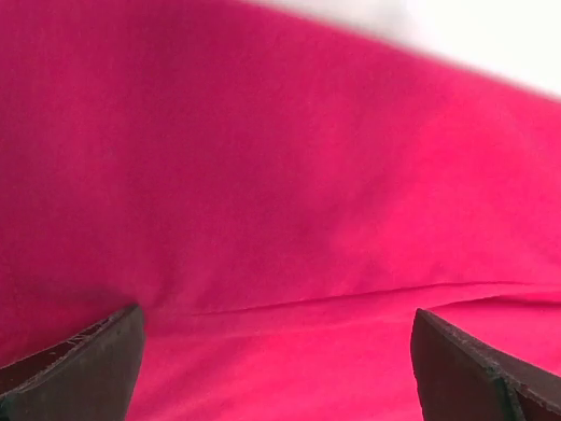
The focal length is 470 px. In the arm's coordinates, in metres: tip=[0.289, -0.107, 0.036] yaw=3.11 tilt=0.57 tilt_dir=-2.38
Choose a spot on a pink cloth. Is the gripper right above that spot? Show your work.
Pink cloth: pixel (278, 214)
Going straight down, the gripper lands at: (246, 278)
Offset right in the image ≈ 0.012 m
Offset up in the image ≈ 0.022 m
Image right, in the arm's axes = (cos(yaw), sin(yaw)) = (cos(3.11), sin(3.11)) = (-1.000, 0.032)
Image up, in the arm's axes = (-sin(yaw), cos(yaw)) = (-0.032, -1.000)
Move = offset right × image right + offset up × image up = 0.012 × (-1.000, 0.032) + 0.022 × (-0.032, -1.000) = (-0.013, -0.022) m
Target = tip + move = (0.289, -0.107) + (-0.013, -0.022) = (0.276, -0.129) m
Distance to move = √((-0.013)² + (-0.022)²) = 0.026 m
Lined up (within 0.02 m)? 0.026 ≥ 0.02, so no
